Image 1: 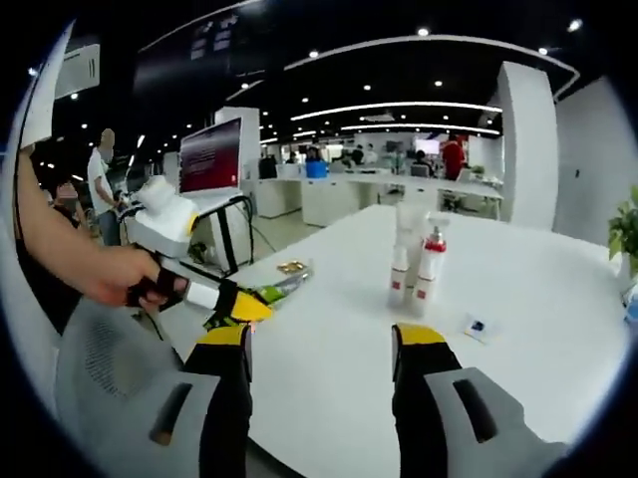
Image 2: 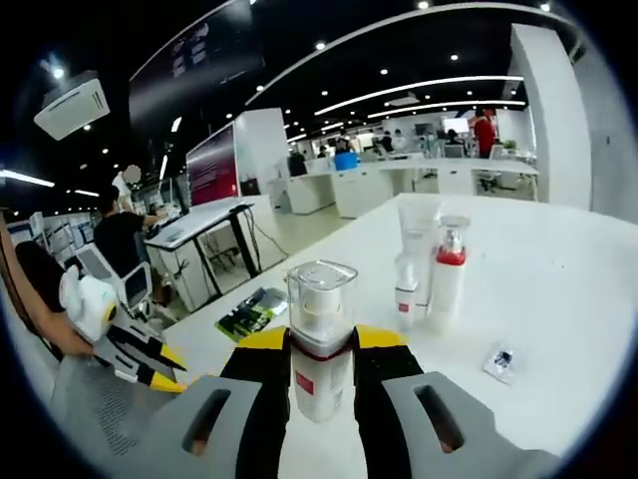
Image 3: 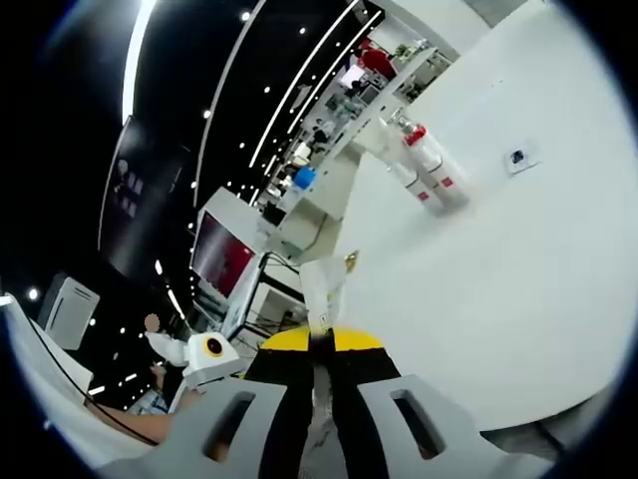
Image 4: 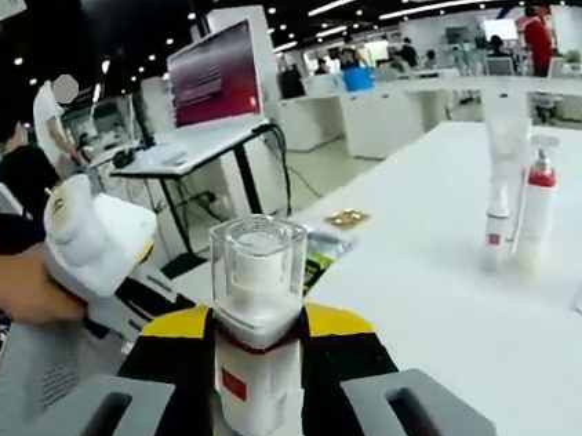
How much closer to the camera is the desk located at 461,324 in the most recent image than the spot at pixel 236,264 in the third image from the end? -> 1.94m.
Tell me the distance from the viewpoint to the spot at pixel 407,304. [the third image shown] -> Approximately 0.27m.
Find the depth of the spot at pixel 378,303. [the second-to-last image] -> Approximately 0.33m.
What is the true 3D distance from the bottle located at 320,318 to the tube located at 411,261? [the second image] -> Approximately 0.19m.
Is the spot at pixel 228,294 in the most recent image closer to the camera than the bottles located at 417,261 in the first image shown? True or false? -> True.
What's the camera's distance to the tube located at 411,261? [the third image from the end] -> Approximately 0.24m.
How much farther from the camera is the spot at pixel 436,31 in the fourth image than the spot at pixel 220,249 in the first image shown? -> 2.21m.
